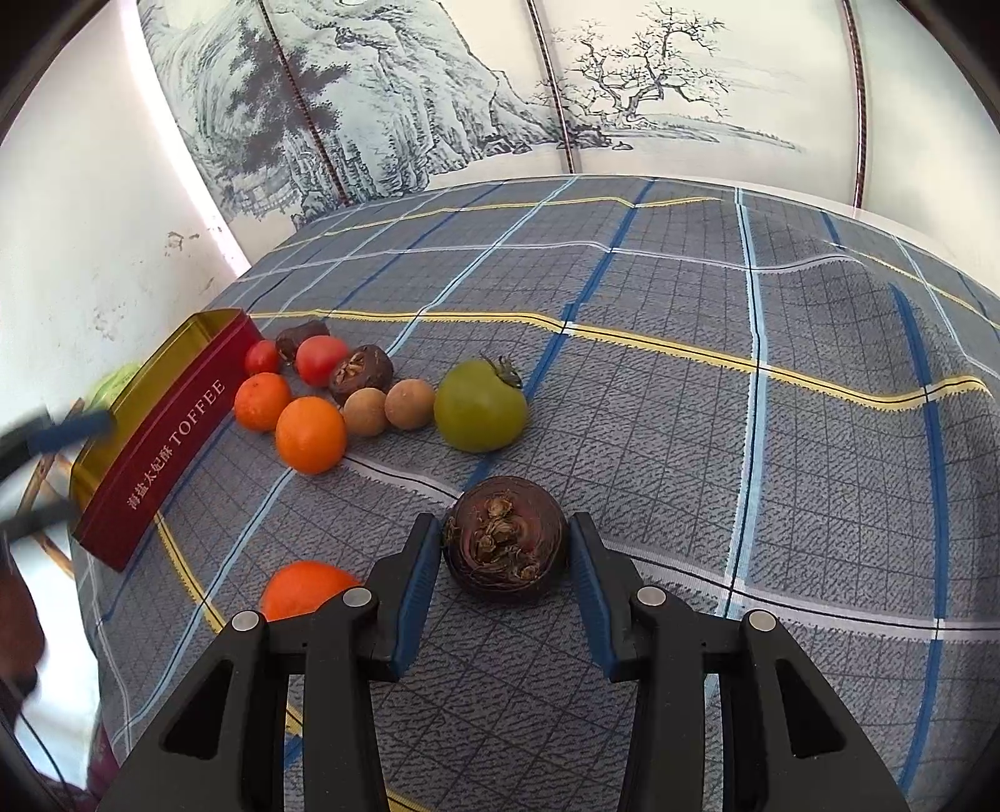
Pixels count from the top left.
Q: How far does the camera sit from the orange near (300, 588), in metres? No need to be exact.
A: Depth: 0.10 metres.
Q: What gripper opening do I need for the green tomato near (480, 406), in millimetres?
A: I'd say 36 millimetres.
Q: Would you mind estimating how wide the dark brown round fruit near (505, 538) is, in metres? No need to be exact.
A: Roughly 0.04 metres.
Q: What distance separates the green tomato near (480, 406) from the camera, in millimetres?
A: 141 millimetres from the camera.
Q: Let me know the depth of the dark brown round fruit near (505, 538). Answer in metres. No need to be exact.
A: The camera is 0.11 metres from the dark brown round fruit near (505, 538).
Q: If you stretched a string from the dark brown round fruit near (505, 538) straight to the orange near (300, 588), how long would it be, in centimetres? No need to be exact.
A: Looks like 7 centimetres.
